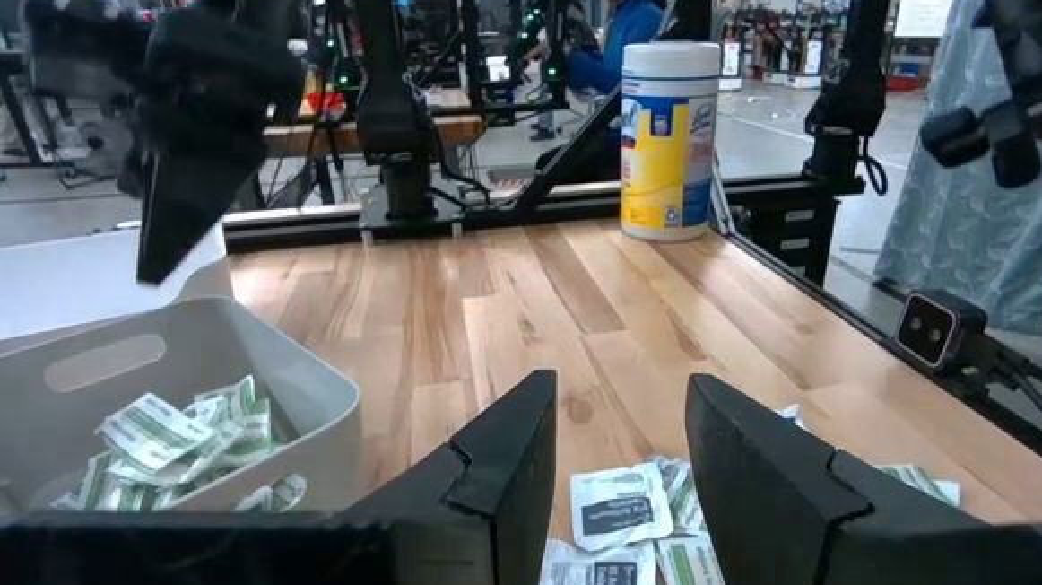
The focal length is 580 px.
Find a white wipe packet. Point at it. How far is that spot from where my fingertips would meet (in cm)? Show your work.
Where the fingertips would meet: at (632, 411), depth ≈ 11.0 cm
White wipe packet: at (619, 505), depth ≈ 29.5 cm
Ahead = object depth - fingertip depth = 29.5 - 11.0 = 18.5 cm
Right of the fingertips ≈ 1.1 cm
Down from the fingertips ≈ 8.0 cm
Distance = √(ahead² + right² + down²) = √(18.5² + 1.1² + 8.0²) = 20.2 cm
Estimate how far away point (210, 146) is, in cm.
28.8
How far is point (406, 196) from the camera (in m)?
0.695
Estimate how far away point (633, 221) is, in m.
0.651
